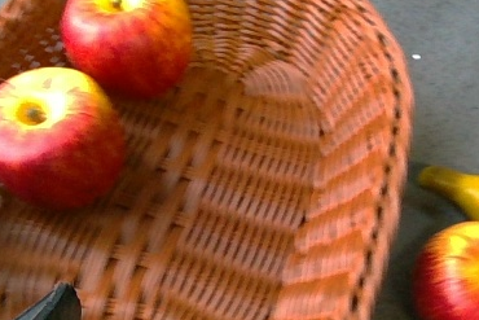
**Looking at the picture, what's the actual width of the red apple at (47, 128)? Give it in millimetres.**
It measures about 64 mm.

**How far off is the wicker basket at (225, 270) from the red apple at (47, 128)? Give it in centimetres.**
Roughly 12 cm.

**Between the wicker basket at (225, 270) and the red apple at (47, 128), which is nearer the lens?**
The red apple is closer to the camera.

